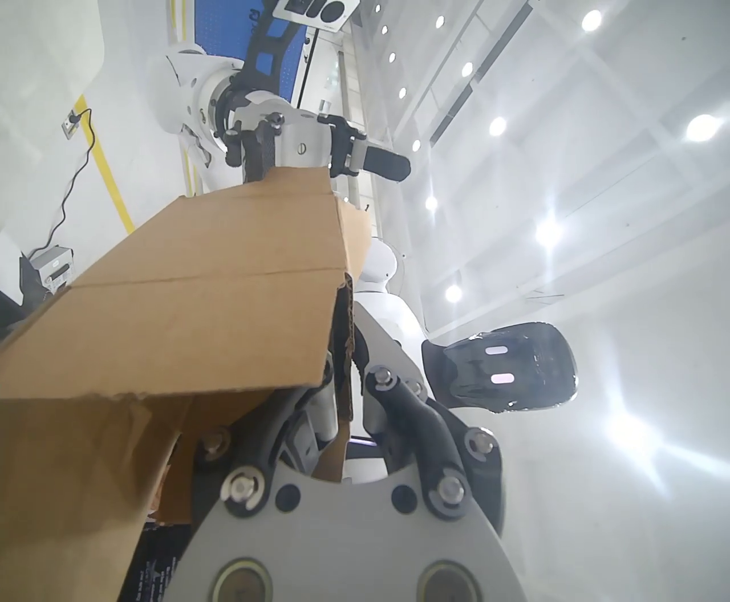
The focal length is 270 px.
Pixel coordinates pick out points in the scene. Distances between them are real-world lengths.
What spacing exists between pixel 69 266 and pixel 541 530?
205.61 inches

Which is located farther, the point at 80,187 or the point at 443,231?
the point at 443,231

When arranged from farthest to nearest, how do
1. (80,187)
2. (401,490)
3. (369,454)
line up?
1. (80,187)
2. (369,454)
3. (401,490)

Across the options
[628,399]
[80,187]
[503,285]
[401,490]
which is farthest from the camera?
[503,285]

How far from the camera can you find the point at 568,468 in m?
3.128

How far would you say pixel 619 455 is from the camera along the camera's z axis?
2732 mm

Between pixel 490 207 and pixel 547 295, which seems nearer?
pixel 547 295

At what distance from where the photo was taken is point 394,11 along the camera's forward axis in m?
5.524

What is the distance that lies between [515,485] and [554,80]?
223.46 inches

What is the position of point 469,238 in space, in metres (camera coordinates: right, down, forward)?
(2.083, -1.163, 4.665)

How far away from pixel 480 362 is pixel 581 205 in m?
4.329

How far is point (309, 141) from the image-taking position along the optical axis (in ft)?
0.704

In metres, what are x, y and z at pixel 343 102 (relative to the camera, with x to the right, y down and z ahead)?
(-0.119, -4.591, 5.988)

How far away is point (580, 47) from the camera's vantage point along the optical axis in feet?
10.462

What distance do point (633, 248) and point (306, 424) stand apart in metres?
4.536

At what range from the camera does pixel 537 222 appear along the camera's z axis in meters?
3.877

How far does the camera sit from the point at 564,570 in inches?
108.87

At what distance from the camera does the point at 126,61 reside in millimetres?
1489

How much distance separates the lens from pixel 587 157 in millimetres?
3335

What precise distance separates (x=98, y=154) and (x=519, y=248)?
15.766 ft

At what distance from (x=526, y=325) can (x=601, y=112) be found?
465.5 cm

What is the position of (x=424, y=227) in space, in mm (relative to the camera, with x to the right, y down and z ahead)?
(1480, -1541, 5315)
